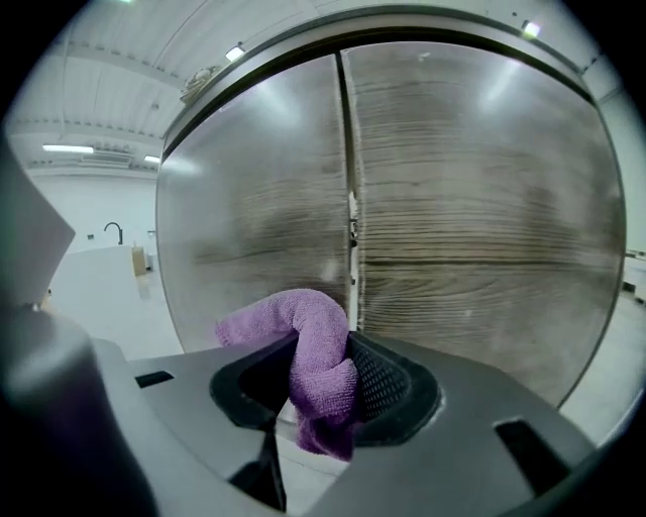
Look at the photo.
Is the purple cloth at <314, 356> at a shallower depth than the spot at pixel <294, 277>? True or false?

true

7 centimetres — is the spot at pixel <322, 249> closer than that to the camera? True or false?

false

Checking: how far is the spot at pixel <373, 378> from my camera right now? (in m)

~0.068 metres

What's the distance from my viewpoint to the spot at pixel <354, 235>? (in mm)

~96 millimetres

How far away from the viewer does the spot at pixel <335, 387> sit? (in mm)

~71 millimetres

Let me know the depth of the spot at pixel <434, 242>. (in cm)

~8.0 centimetres

